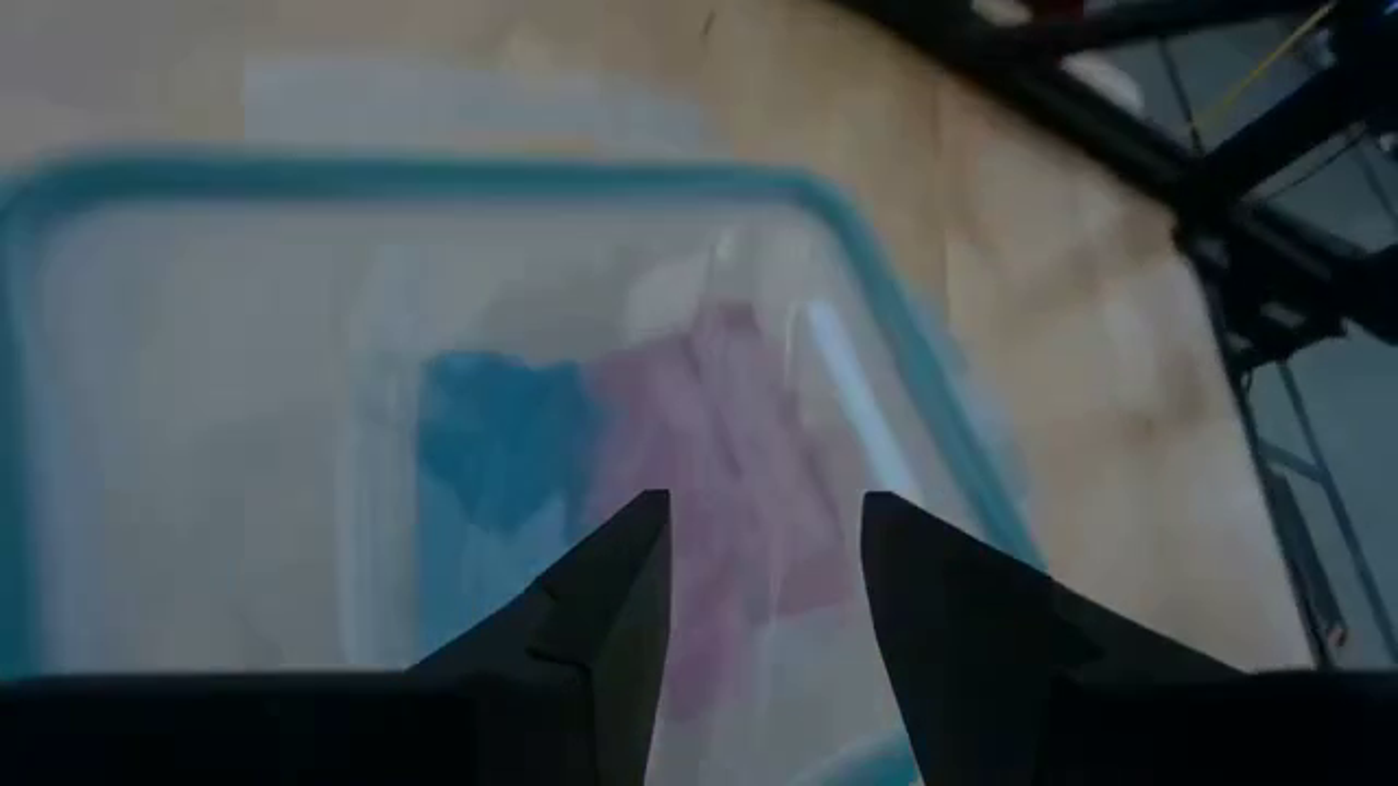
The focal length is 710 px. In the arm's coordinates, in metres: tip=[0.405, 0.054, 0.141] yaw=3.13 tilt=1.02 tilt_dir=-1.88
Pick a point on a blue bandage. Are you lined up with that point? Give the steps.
Blue bandage: pixel (501, 437)
Where the gripper would land if lowered vertically: (550, 695)
Error right in the picture ≈ -0.028 m
Error up in the picture ≈ 0.079 m
Picture right, in the arm's axes = (cos(yaw), sin(yaw)) = (cos(3.13), sin(3.13)) = (-1.000, 0.012)
Picture up, in the arm's axes = (-sin(yaw), cos(yaw)) = (-0.012, -1.000)
Move = error right * picture right + error up * picture up = -0.028 * (-1.000, 0.012) + 0.079 * (-0.012, -1.000) = (0.027, -0.079) m
Target = tip + move = (0.405, 0.054) + (0.027, -0.079) = (0.432, -0.025) m
Distance to move = sqrt(0.027^2 + (-0.079)^2) = 0.083 m
Lined up (within 0.02 m)? 0.083 >= 0.02, so no
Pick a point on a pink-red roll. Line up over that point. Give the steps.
Pink-red roll: pixel (732, 472)
Where the gripper would land if lowered vertically: (550, 695)
Error right in the picture ≈ 0.060 m
Error up in the picture ≈ 0.087 m
Picture right, in the arm's axes = (cos(yaw), sin(yaw)) = (cos(3.13), sin(3.13)) = (-1.000, 0.012)
Picture up, in the arm's axes = (-sin(yaw), cos(yaw)) = (-0.012, -1.000)
Move = error right * picture right + error up * picture up = 0.060 * (-1.000, 0.012) + 0.087 * (-0.012, -1.000) = (-0.061, -0.086) m
Target = tip + move = (0.405, 0.054) + (-0.061, -0.086) = (0.344, -0.032) m
Distance to move = sqrt((-0.061)^2 + (-0.086)^2) = 0.105 m
Lined up to begin with (within 0.02 m)? 0.105 >= 0.02, so no
